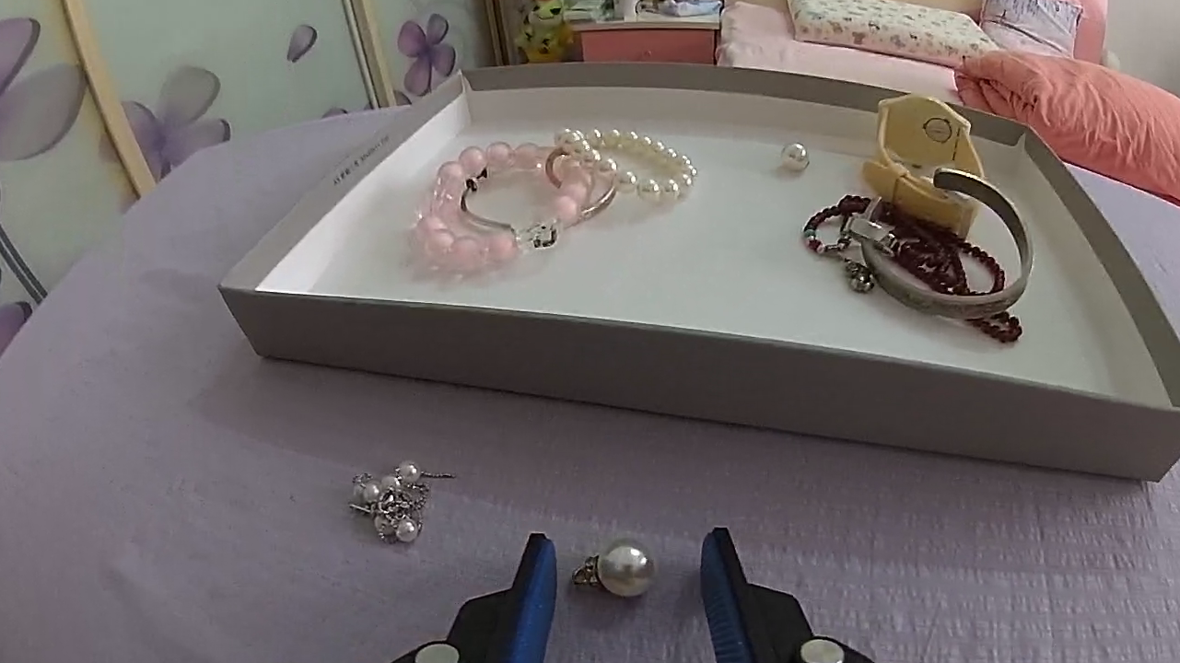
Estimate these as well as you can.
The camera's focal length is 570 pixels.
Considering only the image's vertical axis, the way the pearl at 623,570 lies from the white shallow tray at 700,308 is down.
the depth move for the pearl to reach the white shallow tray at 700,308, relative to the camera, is farther
